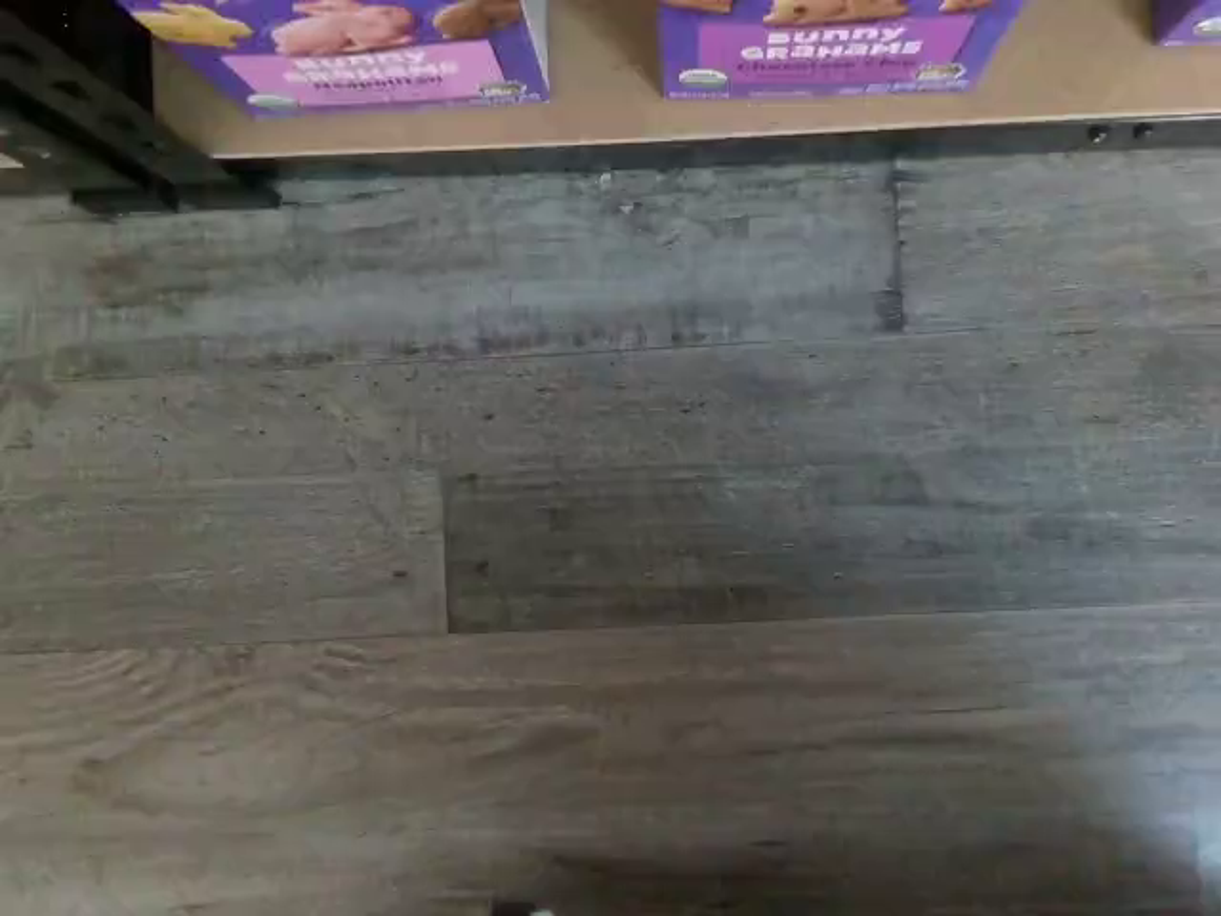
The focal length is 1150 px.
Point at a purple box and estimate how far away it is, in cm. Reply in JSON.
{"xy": [727, 48], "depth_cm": 46.5}
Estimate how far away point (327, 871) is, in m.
0.591
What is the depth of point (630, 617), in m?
0.586
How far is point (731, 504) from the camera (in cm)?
58.5
